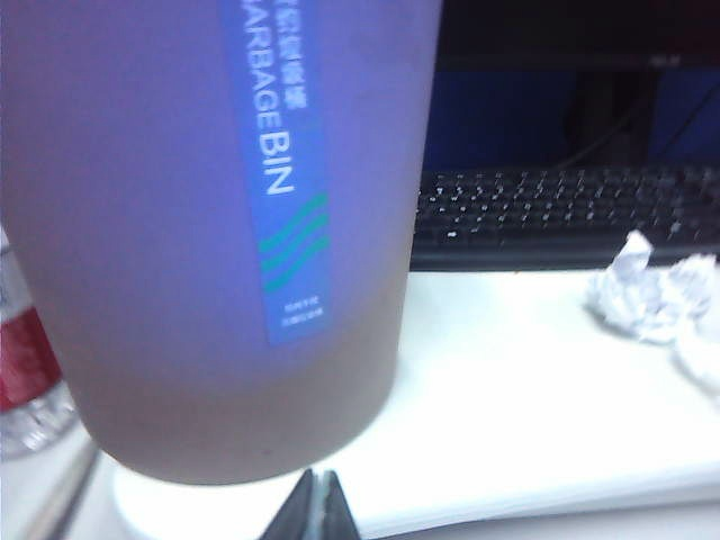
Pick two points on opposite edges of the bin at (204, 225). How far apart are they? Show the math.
Real size ~ 15.0 cm
Opposite edges: (11, 242), (411, 242)
Size in pixels = 411 - 11 = 400 px
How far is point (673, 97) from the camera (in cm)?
59.7
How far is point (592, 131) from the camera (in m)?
0.532
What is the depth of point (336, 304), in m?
0.195
